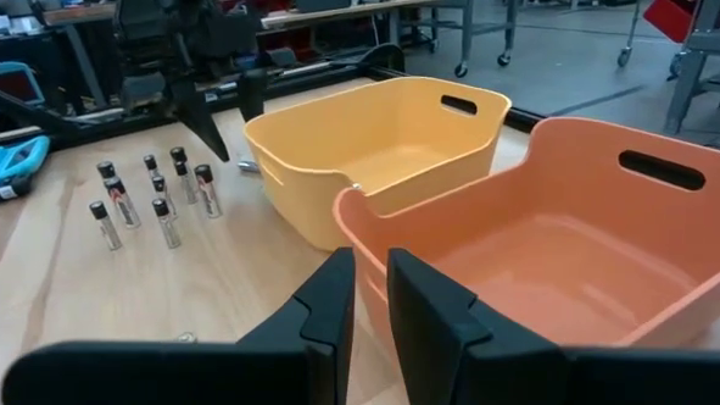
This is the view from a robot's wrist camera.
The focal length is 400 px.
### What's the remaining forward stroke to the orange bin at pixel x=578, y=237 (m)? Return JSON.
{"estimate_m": 0.155}

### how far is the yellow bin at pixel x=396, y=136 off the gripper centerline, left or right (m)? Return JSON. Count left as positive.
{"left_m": -0.056}

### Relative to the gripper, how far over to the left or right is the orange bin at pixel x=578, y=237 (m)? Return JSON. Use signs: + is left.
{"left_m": -0.163}

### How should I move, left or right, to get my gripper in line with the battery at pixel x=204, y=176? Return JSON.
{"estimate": "left"}

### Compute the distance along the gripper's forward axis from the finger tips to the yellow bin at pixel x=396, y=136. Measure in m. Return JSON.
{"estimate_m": 0.327}

